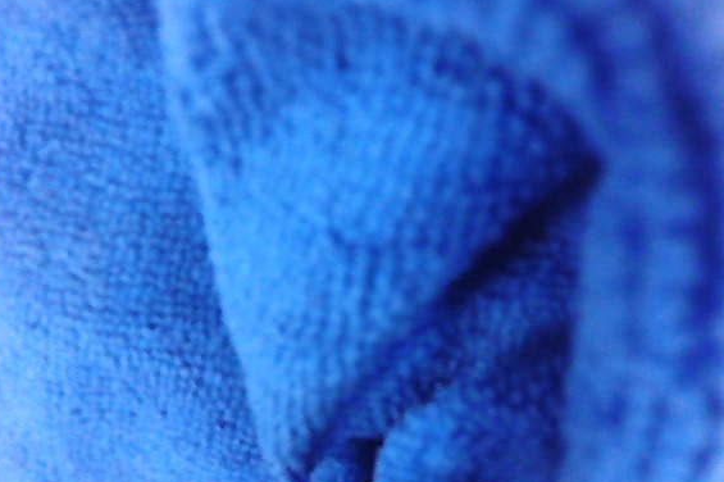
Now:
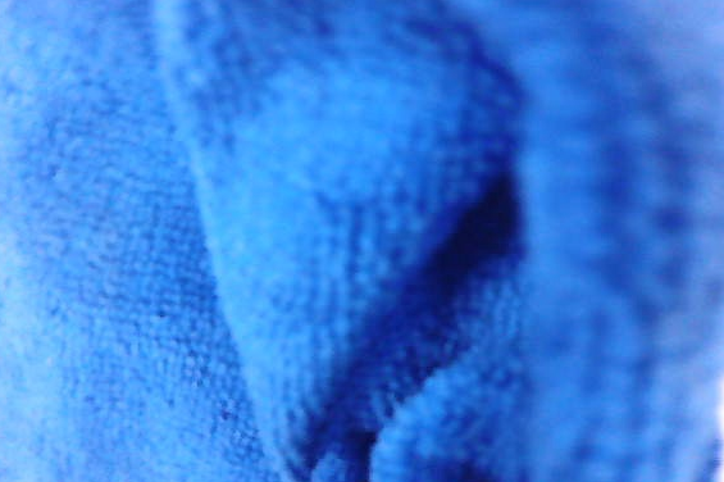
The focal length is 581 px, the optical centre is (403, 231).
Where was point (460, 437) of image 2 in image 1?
moved
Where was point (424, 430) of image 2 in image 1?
moved
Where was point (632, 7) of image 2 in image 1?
out of view
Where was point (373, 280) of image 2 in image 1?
moved
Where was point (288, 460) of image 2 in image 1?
moved
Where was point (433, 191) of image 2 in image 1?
moved
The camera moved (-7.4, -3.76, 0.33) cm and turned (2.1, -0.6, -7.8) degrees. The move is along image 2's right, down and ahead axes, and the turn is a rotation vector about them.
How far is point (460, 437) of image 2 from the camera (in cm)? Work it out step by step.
Match in image 1: it moved, so can't triangulate
Estimated depth ~ 7.9 cm
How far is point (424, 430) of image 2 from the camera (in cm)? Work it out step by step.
Match in image 1: it moved, so can't triangulate
Estimated depth ~ 7.9 cm
